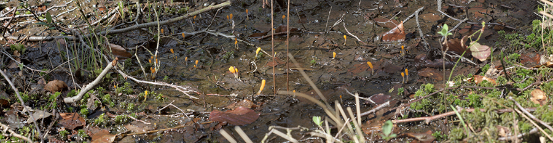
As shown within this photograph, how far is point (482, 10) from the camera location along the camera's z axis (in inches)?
172

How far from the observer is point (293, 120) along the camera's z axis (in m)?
2.76

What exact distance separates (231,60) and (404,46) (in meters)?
2.11

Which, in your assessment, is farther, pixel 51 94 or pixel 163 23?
pixel 163 23

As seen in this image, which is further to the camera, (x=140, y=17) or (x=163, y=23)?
(x=140, y=17)

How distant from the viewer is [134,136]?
2666 millimetres

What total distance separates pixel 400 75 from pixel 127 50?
3.32 meters

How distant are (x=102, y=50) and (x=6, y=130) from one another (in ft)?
4.45

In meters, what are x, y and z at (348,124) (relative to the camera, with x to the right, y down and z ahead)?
(0.47, 0.34, 2.10)

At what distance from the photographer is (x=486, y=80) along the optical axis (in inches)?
108

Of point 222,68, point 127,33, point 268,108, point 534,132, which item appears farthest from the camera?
point 127,33

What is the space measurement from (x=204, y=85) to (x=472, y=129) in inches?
97.6

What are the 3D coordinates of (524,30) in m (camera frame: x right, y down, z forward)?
(2.85, -0.47, 3.69)

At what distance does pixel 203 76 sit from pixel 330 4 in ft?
8.03

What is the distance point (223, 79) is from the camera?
3545mm

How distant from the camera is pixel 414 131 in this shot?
2.41 m

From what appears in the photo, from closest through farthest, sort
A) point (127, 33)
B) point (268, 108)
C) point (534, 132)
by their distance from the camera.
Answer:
point (534, 132)
point (268, 108)
point (127, 33)

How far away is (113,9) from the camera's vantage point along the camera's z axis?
503 centimetres

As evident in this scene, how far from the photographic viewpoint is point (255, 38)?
4.46 meters

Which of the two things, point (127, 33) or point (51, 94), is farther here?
point (127, 33)

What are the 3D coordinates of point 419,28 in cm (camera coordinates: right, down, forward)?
(169, -51, 381)

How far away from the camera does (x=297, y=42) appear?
4.27 metres

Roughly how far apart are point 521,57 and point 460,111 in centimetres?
166
